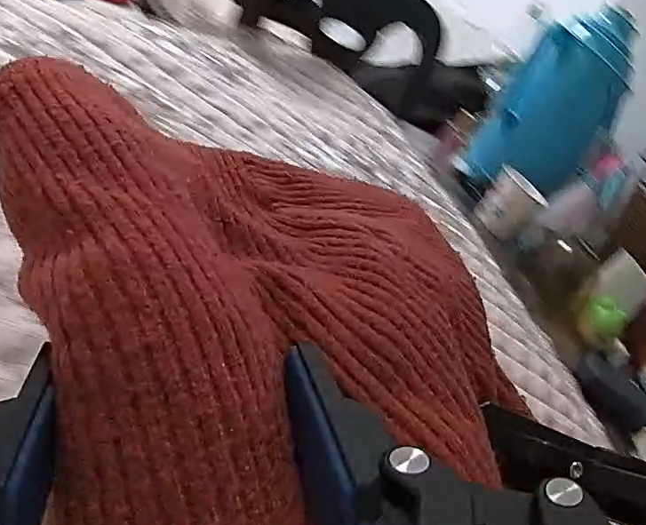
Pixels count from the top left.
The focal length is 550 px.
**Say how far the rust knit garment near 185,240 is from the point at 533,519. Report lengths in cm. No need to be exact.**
Roughly 9 cm in a straight line.

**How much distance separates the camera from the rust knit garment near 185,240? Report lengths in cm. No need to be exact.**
That's 11 cm.

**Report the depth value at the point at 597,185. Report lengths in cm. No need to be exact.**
About 71 cm.

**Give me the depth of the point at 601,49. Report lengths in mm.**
Depth: 686 mm.

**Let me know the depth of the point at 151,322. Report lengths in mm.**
I'd estimate 95 mm.

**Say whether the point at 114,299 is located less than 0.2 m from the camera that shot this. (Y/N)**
Y

